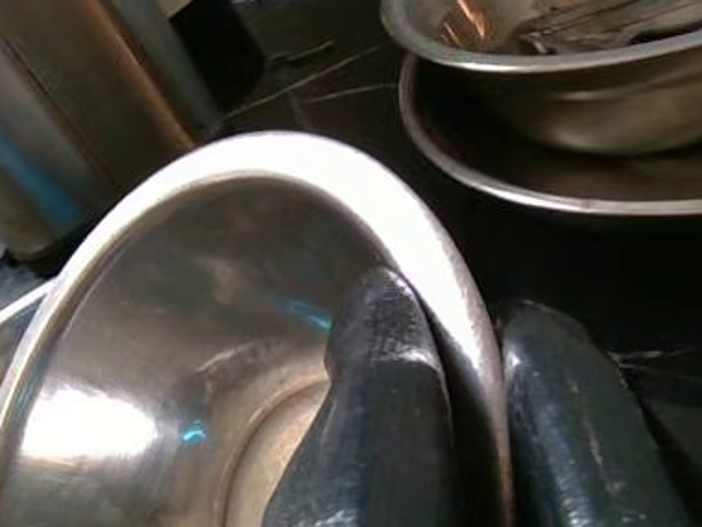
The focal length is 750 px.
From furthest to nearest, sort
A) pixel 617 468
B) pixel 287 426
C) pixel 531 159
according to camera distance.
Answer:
1. pixel 531 159
2. pixel 287 426
3. pixel 617 468

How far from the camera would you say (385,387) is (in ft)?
0.22

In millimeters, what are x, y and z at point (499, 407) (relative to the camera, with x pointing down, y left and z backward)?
(14, -15, -72)

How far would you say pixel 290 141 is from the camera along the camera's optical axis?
0.12 metres

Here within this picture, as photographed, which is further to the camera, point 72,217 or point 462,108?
point 72,217

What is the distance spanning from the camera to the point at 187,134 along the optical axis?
321mm

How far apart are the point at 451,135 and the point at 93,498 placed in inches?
5.09

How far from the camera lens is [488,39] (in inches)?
9.38

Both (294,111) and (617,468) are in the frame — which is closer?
(617,468)

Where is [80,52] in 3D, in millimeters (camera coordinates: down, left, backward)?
(-81, 105, -287)

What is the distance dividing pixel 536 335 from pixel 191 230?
8.4 centimetres

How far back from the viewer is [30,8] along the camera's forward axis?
0.27 meters

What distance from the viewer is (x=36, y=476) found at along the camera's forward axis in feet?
0.50

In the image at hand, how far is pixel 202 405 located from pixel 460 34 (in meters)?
0.14

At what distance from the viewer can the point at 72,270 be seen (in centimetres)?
15.5

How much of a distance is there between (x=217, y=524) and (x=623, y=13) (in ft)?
0.60

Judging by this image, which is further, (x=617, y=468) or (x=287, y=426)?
(x=287, y=426)

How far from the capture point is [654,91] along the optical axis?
0.555ft

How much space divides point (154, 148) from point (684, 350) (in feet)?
0.76

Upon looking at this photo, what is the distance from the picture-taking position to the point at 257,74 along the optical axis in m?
0.38

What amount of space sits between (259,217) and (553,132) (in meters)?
0.10

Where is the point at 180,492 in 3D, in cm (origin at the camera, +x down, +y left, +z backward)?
(4.9, 3.6, -15.5)

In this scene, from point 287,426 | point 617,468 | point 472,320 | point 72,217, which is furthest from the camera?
point 72,217
